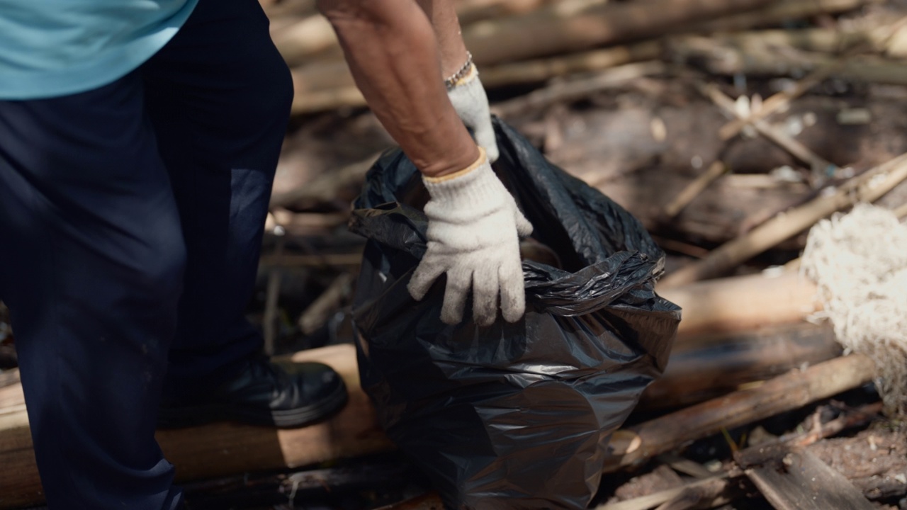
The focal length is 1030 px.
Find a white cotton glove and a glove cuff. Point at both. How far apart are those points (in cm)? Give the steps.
White cotton glove: pixel (473, 246), depth ~ 118.0 cm
Glove cuff: pixel (467, 184), depth ~ 116.9 cm
Offset across the image ~ 7.0 cm
Depth offset = 118.0 - 116.9 = 1.1 cm
Straight-line distance = sqrt(offset across the image**2 + depth offset**2) = sqrt(7.0**2 + 1.1**2) = 7.1 cm
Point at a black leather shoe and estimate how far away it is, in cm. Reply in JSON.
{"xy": [263, 397], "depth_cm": 147.0}
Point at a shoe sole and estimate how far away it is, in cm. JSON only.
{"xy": [254, 414], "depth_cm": 147.0}
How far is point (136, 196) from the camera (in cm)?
111.9
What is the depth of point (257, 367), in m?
1.484
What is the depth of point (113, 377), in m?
1.167
